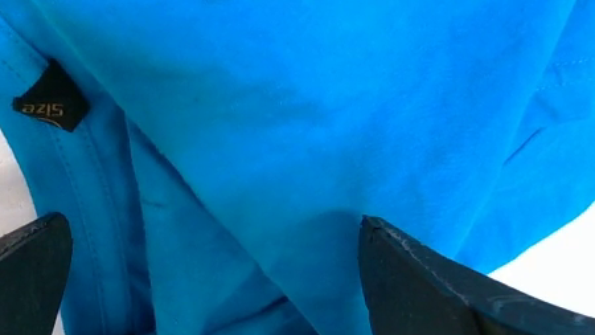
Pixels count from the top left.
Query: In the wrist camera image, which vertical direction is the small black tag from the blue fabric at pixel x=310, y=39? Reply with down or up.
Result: down
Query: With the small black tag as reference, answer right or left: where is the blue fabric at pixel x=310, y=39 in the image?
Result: right
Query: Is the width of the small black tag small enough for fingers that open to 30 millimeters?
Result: Yes.
